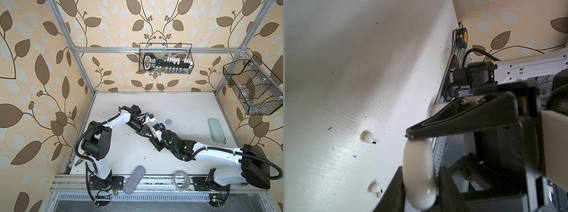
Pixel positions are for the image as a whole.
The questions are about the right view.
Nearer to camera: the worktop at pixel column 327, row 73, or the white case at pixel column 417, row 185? white case
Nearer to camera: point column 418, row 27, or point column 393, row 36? point column 393, row 36
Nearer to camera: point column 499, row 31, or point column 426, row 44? point column 426, row 44
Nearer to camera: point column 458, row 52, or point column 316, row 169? point column 316, row 169
